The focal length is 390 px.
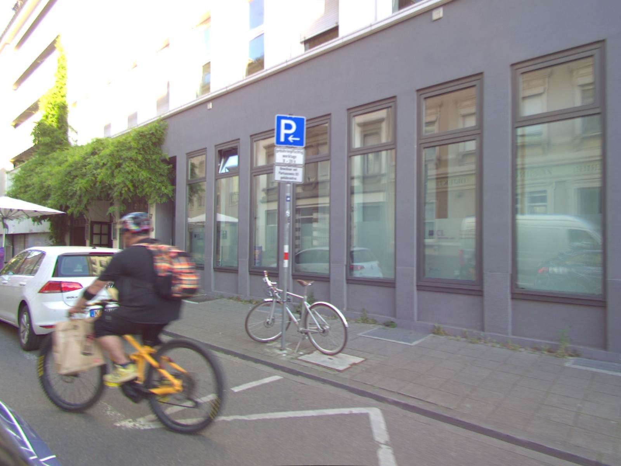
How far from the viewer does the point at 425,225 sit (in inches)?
243

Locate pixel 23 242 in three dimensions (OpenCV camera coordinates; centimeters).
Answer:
(-1805, 57, 2500)

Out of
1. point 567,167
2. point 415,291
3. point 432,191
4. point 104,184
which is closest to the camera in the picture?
point 567,167

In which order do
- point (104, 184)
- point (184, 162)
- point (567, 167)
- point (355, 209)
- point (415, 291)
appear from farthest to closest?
point (104, 184)
point (184, 162)
point (355, 209)
point (415, 291)
point (567, 167)

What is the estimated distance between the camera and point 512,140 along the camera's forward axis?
5254 mm

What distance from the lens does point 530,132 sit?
511 cm

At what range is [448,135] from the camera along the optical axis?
5.92 m

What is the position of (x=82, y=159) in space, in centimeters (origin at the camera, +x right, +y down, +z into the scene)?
(-773, -243, 1341)

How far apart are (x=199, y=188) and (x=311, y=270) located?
4614mm

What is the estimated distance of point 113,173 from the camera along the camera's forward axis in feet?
38.3

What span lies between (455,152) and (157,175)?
8.97m

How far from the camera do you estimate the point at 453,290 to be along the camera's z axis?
5.83 m

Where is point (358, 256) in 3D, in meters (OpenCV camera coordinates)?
(0.91, 0.43, 7.32)

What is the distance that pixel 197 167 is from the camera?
12.9 meters

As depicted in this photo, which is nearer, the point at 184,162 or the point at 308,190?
the point at 308,190

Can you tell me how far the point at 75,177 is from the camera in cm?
1320

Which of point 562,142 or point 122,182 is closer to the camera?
point 562,142

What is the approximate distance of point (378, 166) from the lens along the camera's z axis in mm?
7548

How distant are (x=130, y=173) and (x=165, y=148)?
4.21 ft

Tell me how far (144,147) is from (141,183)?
1.11 meters

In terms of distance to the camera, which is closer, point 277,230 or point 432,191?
point 432,191

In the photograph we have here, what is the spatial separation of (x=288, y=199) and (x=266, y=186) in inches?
58.8

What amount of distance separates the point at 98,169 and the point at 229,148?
4.95 meters
